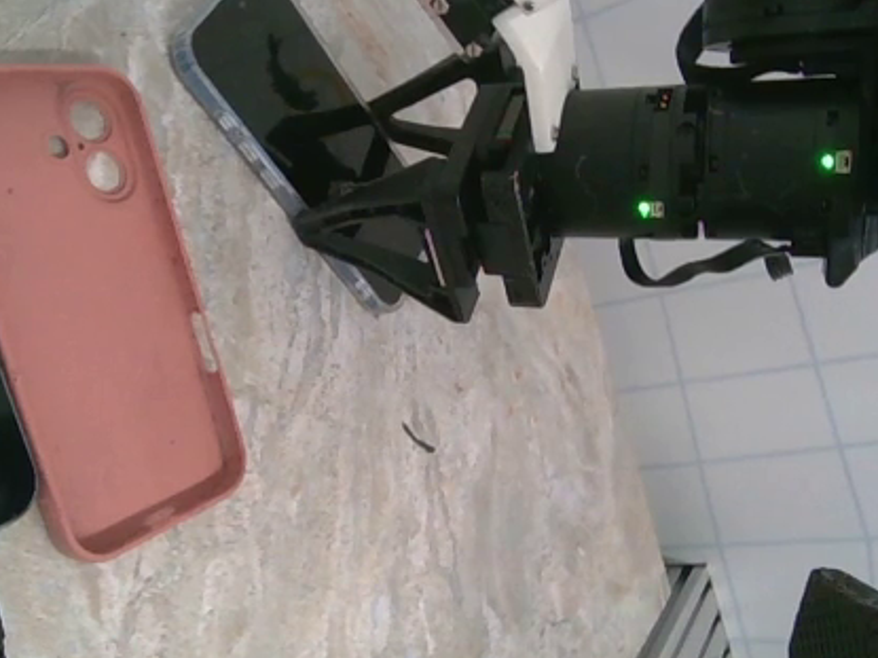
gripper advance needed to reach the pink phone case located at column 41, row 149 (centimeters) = 18.6
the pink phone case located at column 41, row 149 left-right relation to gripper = left
